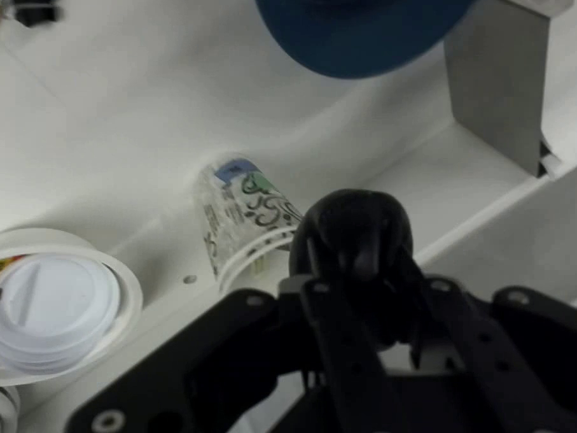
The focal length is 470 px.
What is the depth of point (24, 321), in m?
0.35
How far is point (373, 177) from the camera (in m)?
0.50
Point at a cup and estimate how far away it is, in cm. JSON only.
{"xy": [248, 214], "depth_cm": 32.6}
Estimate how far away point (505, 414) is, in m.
0.07
